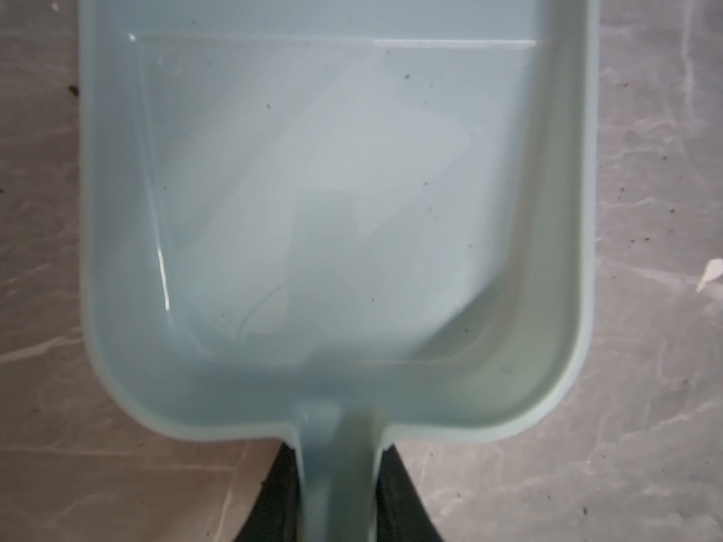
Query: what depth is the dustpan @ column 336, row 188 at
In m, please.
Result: 0.092 metres
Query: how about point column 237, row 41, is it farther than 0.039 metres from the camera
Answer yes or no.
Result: yes
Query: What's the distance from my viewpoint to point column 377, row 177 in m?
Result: 0.093 metres
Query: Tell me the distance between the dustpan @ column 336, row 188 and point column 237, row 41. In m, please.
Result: 0.048 metres
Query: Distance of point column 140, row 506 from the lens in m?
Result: 0.097 metres
